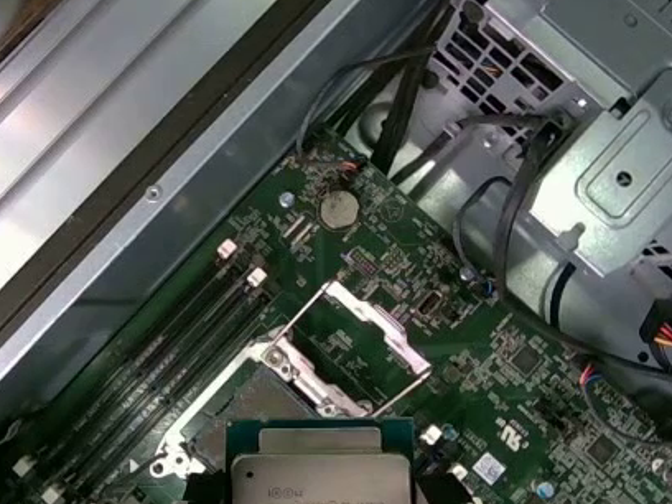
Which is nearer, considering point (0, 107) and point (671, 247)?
point (671, 247)

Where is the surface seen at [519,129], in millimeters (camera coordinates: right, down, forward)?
(94, -63, 342)

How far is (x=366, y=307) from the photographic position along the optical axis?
0.338 metres

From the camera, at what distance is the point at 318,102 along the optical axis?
304mm

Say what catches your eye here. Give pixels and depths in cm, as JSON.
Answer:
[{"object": "cpu cover", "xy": [381, 328], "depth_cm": 34.0}]

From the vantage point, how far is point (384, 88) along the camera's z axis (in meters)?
0.363

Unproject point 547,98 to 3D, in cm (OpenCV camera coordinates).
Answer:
(9.3, -6.8, 29.6)

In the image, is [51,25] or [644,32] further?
[51,25]

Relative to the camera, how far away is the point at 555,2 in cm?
27.1

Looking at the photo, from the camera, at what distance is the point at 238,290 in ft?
1.089

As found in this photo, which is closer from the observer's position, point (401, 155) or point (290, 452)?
point (290, 452)

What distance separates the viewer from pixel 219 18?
14.42 inches

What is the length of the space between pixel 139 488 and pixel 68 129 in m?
0.200

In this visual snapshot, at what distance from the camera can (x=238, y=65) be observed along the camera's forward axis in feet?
0.632

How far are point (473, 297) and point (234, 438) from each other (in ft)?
0.712

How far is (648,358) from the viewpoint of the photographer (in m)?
0.360

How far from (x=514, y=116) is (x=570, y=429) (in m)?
0.161

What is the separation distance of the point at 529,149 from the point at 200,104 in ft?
0.494
